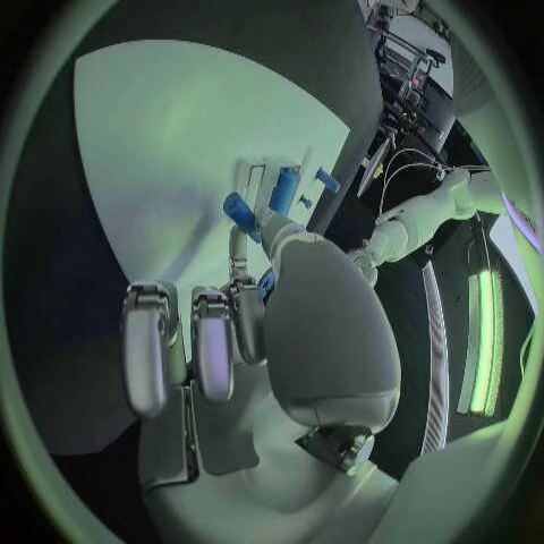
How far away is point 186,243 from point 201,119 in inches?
3.31

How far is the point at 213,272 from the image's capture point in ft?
0.62

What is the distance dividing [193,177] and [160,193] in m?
0.03

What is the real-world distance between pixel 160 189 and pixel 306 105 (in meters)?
0.16

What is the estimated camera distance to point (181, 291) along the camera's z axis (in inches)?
6.21

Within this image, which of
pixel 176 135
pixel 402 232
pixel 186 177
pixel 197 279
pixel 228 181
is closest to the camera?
pixel 176 135

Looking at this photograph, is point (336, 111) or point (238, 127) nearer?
point (238, 127)

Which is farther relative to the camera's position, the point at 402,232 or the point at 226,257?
the point at 402,232

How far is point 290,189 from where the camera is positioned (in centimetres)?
15.3

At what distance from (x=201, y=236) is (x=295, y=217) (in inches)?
7.56

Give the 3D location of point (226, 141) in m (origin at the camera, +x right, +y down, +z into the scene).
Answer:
(-0.032, -0.080, 0.098)

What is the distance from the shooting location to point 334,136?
8.54 inches

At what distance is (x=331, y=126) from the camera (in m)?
0.19

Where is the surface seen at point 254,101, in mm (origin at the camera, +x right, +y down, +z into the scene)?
(-11, -107, 91)

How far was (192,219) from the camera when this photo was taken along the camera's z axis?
11.8 centimetres

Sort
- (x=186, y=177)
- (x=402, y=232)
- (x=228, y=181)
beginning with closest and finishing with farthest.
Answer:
(x=186, y=177)
(x=228, y=181)
(x=402, y=232)

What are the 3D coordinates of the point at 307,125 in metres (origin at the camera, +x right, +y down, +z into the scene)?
(0.048, -0.143, 0.151)

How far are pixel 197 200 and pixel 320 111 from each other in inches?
6.93

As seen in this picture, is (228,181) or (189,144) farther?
(228,181)

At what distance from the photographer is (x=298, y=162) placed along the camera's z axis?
0.612 ft

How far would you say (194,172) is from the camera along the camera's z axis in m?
0.10

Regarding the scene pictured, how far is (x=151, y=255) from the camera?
10.1 cm

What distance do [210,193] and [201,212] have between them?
0.02 meters
